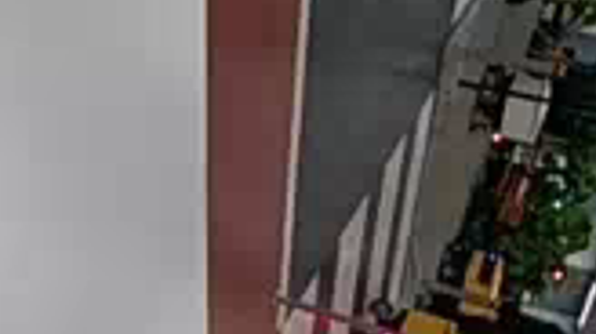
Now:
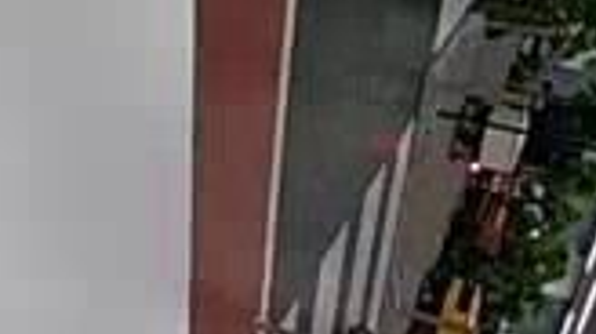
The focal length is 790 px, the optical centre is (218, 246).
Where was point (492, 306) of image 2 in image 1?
[514, 279]
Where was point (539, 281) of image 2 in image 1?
[562, 252]
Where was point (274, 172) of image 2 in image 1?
[292, 144]
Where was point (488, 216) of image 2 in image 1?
[510, 187]
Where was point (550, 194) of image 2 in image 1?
[573, 164]
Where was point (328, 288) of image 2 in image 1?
[349, 261]
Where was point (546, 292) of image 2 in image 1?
[570, 263]
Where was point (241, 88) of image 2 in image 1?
[258, 59]
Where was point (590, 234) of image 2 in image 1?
out of view
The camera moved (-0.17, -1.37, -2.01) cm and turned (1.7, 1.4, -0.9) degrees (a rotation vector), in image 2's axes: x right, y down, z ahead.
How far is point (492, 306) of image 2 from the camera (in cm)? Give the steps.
Same point in image 1: (514, 279)
Lens distortion: small
Without the rotation = (514, 279) rotated by (-1.7, -1.4, 0.9) degrees = (492, 307)
Shift in y = 307 - 306 = 1 px, too small to triangulate
Depth by eye ≈ 835.6 cm
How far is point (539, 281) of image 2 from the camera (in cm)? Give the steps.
Same point in image 1: (562, 252)
Lens distortion: small
Without the rotation = (562, 252) rotated by (-1.7, -1.4, 0.9) degrees = (539, 280)
Shift in y = 280 - 281 = -1 px, too small to triangulate
Depth by eye ≈ 846.1 cm
